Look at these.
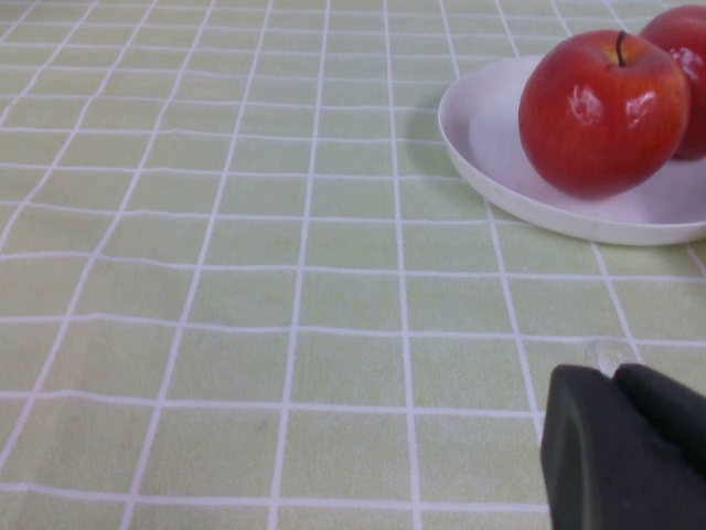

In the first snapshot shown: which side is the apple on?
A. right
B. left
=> A
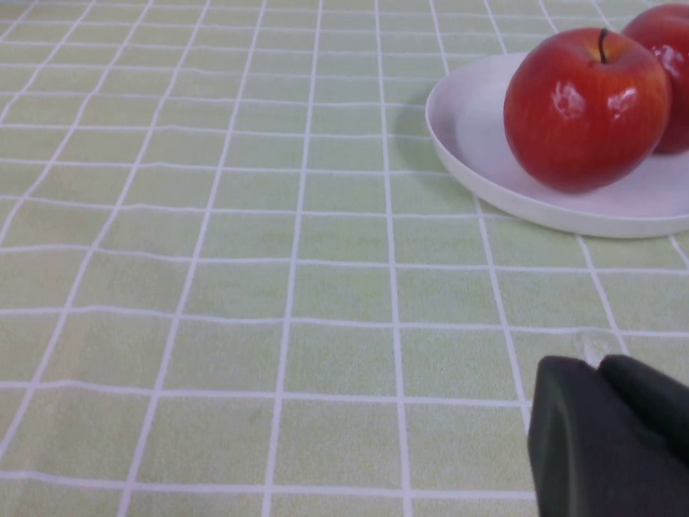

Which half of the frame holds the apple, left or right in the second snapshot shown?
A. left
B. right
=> B
